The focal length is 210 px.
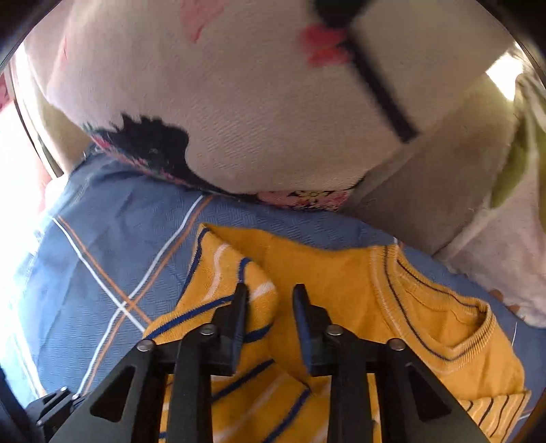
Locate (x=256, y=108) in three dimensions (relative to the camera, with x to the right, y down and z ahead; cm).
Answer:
(-0.5, -5.3, 7.7)

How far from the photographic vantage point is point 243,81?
0.064 metres

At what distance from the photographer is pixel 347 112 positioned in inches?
2.77

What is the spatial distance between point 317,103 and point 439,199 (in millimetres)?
165

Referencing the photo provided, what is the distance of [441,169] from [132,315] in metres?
0.287

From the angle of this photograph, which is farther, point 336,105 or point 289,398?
point 289,398

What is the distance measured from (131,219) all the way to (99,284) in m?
0.072

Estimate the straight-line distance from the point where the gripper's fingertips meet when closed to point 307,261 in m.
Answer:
0.031

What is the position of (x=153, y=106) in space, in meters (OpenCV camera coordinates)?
(-0.059, -0.065, 0.081)

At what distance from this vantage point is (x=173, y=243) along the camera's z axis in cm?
16.1

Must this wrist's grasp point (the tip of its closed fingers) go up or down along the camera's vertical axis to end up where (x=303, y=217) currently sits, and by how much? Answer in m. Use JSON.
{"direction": "up", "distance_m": 0.050}

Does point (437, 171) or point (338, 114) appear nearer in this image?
point (338, 114)

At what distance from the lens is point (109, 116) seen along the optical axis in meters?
0.090

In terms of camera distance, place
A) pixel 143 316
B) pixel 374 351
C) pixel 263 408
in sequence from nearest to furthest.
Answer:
pixel 374 351 → pixel 263 408 → pixel 143 316

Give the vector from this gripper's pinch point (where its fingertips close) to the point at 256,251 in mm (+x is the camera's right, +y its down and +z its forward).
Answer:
(-10, -24, 16)

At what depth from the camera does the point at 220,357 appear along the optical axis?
0.066m

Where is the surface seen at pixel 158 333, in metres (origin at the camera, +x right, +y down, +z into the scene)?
(-0.063, 0.057, 0.098)

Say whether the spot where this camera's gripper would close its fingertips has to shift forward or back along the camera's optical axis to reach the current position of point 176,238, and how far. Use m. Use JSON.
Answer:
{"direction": "forward", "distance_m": 0.034}

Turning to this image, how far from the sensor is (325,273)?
135 mm

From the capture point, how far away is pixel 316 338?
0.246 feet

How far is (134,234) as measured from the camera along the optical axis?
169mm

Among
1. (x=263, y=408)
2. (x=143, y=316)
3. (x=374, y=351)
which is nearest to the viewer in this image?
(x=374, y=351)

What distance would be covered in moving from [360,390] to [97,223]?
0.265m

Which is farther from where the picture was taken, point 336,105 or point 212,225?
point 212,225

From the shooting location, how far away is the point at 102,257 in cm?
16.0

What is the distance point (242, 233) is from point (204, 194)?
59 mm

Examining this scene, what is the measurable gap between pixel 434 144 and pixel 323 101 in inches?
5.28
